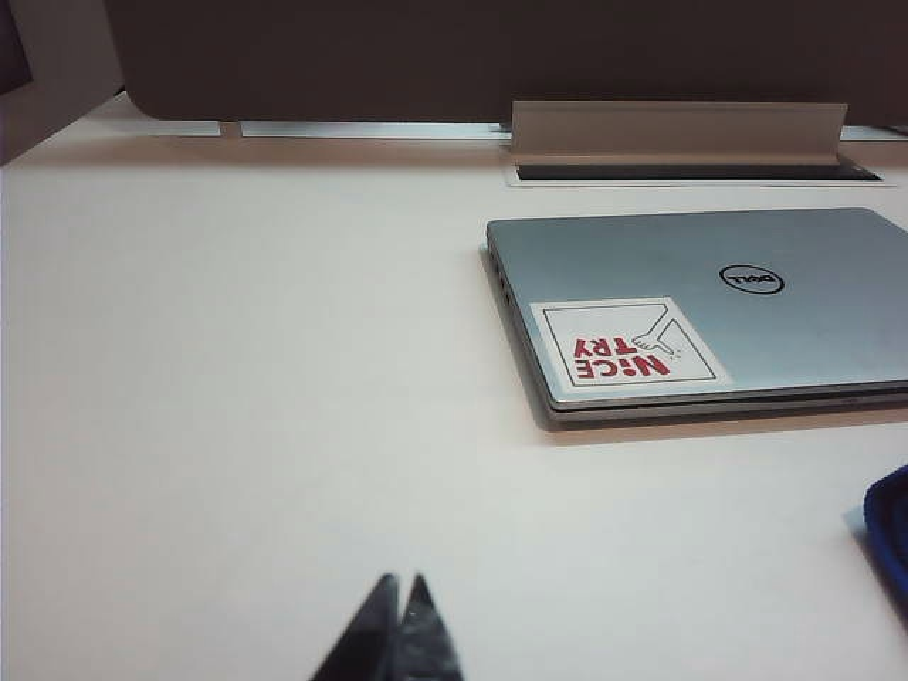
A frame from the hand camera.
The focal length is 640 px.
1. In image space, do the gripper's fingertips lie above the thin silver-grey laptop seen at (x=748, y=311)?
No.
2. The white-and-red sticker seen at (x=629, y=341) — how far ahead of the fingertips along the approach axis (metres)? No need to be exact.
0.25 m ahead.
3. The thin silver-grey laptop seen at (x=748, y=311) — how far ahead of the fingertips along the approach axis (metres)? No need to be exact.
0.29 m ahead.
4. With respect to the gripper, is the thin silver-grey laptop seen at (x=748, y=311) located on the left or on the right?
From what I can see, right.
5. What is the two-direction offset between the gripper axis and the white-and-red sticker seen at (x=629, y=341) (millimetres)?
In the end effector's frame, pointing the fingers straight at the white-and-red sticker seen at (x=629, y=341) calls for a shift of 99 mm to the right and 96 mm down.
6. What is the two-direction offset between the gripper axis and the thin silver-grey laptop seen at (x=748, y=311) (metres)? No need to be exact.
It's 0.18 m to the right and 0.10 m down in the gripper's frame.
